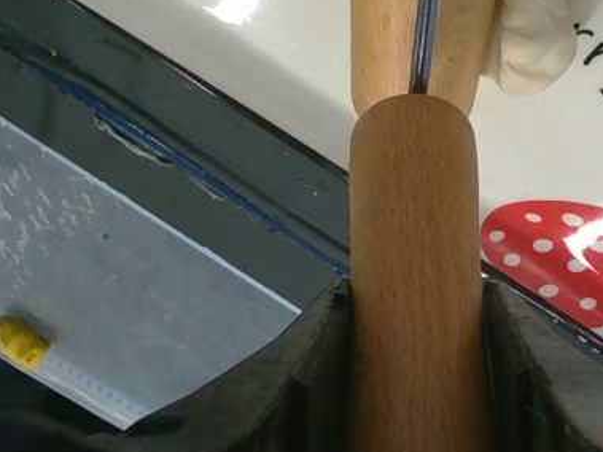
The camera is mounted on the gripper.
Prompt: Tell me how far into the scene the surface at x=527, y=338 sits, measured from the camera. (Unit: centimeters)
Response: Approximately 10.0 cm.

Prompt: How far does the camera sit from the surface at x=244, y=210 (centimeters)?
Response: Approximately 35.3 cm.

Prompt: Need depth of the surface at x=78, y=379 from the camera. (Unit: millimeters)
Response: Approximately 710 mm.

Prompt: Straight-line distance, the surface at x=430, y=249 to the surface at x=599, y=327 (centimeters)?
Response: Approximately 18.6 cm.

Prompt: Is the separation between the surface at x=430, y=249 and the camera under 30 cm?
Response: Yep.

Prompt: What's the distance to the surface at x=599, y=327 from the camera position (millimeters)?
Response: Approximately 279 mm.

